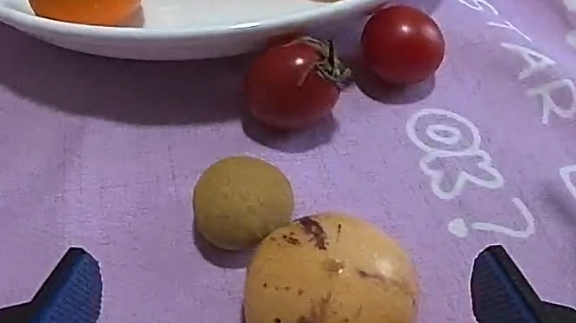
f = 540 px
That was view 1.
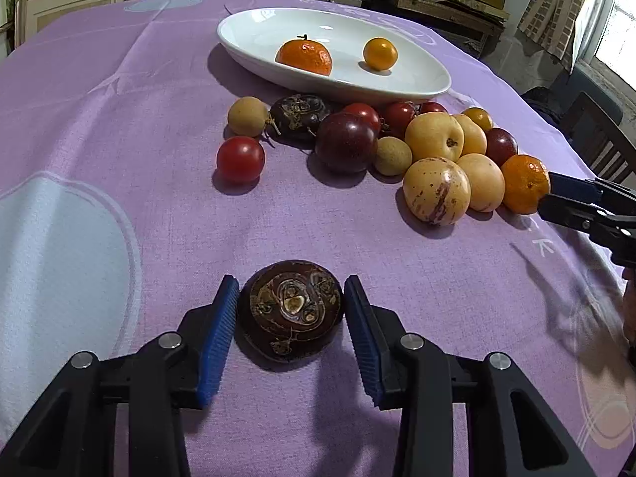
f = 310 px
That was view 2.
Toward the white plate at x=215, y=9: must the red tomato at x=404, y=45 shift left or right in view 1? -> Left
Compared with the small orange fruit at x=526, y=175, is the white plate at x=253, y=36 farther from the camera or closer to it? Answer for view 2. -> Farther
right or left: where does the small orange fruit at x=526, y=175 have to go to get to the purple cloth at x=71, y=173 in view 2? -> Left
